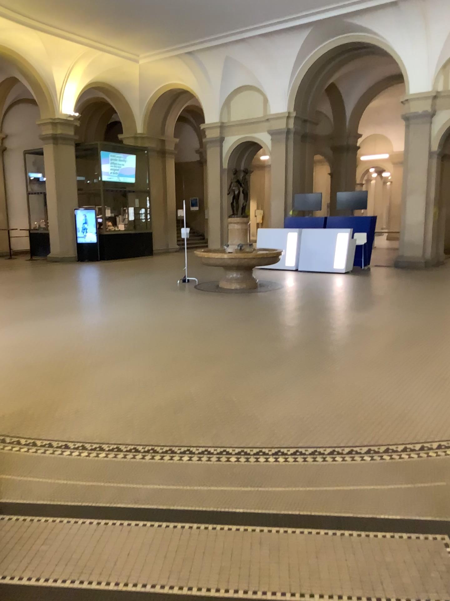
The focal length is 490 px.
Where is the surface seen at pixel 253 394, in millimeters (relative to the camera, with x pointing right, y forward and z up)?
(255, 4320, -879)

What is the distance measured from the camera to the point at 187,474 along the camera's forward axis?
3021mm

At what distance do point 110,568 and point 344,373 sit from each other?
10.3 feet

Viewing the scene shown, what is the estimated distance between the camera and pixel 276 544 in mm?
2355

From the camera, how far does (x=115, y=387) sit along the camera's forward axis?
453 cm

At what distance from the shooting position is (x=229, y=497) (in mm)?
2764

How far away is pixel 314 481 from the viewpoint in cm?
294

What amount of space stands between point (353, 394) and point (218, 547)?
227 cm

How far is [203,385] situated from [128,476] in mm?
1635

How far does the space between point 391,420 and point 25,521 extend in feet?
8.50

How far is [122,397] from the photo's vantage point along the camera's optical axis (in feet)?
14.1

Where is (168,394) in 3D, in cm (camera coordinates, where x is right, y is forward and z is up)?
(-49, 435, -89)

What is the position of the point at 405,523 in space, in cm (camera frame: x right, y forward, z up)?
(93, 253, -117)

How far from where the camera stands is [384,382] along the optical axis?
4.53m

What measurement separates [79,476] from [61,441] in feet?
1.75

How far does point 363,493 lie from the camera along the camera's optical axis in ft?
9.22

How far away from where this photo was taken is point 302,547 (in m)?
2.34
